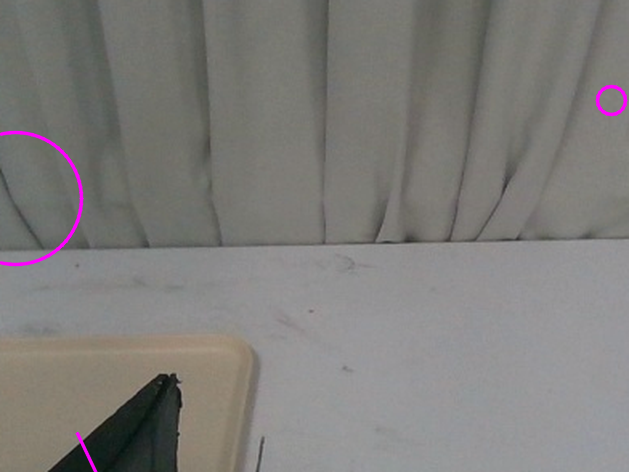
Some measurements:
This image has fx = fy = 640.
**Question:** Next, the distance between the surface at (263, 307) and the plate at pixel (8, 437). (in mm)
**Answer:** 214 millimetres

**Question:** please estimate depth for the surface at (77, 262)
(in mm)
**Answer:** 634 millimetres

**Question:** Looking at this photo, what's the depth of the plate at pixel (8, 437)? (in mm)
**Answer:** 445 millimetres

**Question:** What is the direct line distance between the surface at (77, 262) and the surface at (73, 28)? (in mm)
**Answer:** 227 millimetres

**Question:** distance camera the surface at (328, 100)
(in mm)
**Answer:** 539 millimetres

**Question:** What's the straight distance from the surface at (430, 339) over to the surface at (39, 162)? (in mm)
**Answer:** 379 millimetres

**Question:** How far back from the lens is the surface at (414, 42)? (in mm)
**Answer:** 510 millimetres

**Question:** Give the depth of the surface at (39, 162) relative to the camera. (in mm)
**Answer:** 589 millimetres

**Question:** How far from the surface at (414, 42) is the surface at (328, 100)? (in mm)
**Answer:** 86 millimetres

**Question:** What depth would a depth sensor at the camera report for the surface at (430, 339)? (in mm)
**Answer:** 517 millimetres

